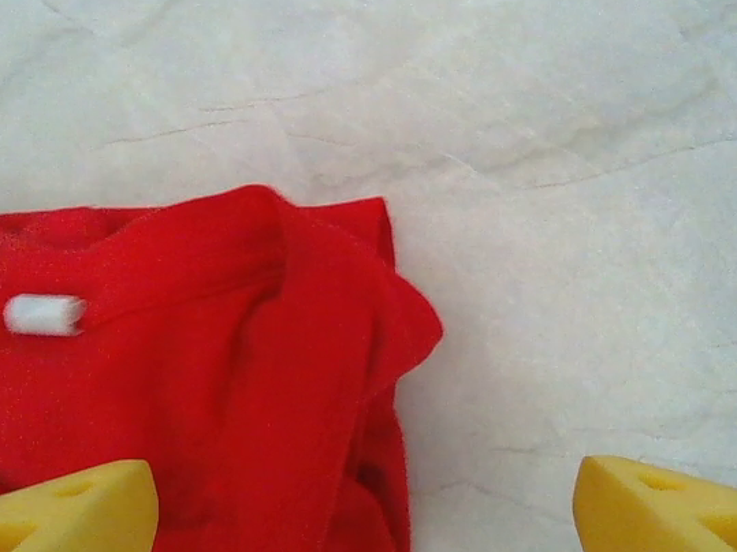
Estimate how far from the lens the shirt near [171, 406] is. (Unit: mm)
Around 148 mm
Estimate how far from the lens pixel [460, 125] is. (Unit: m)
Around 0.211 m
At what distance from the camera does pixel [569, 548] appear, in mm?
Around 188 mm
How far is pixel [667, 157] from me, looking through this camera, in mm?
Around 199 mm
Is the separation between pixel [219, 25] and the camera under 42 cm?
Yes
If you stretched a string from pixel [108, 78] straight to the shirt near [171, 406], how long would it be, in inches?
Around 6.4 in
